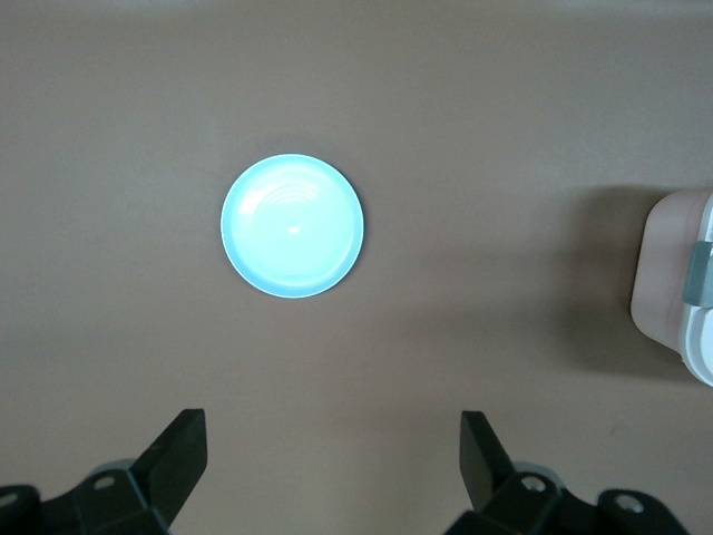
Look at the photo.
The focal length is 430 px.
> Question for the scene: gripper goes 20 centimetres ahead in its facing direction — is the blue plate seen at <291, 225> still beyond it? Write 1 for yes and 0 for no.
1
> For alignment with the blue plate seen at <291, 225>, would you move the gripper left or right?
Left for the blue plate seen at <291, 225>.
